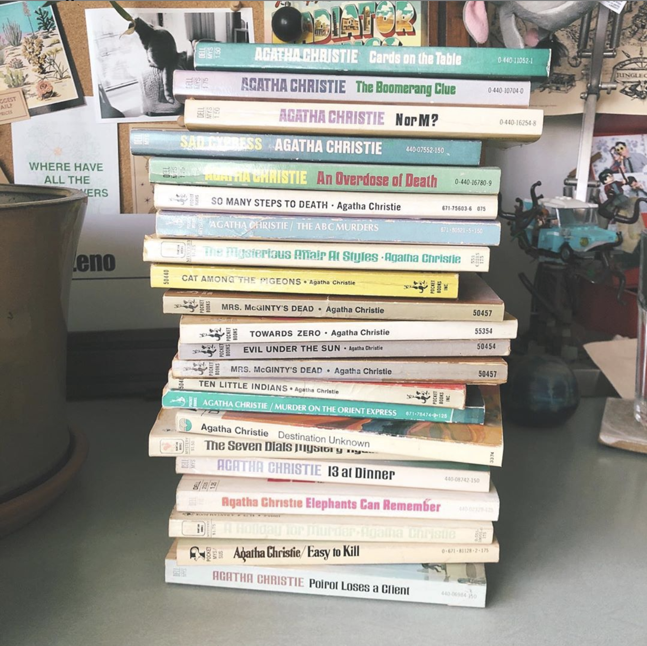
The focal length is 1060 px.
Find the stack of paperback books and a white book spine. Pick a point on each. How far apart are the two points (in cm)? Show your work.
Stack of paperback books: at (336, 314), depth ≈ 53.9 cm
White book spine: at (370, 125), depth ≈ 52.2 cm
Offset across the image ≈ 9.5 cm
Depth offset = 53.9 - 52.2 = 1.7 cm
Total distance = √(offset across the image² + depth offset²) = √(9.5² + 1.7²) = 9.7 cm
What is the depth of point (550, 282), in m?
0.758
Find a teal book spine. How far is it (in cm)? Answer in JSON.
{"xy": [372, 59], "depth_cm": 52.0}
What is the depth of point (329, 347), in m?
0.541
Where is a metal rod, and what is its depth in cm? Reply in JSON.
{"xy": [590, 105], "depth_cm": 76.2}
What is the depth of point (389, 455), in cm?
53.9
